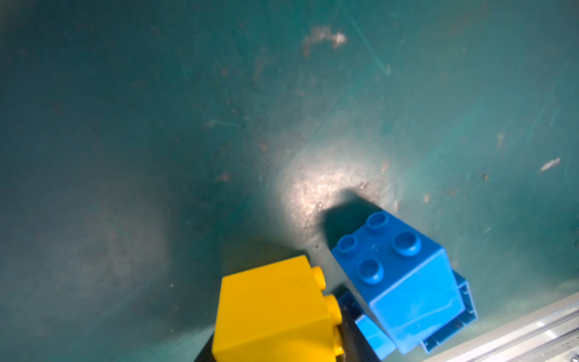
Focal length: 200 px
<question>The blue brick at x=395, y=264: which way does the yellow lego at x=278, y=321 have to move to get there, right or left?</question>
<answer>right</answer>
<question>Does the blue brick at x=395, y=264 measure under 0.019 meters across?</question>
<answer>no</answer>
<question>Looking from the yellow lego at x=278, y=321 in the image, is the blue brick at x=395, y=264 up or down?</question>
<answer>up</answer>
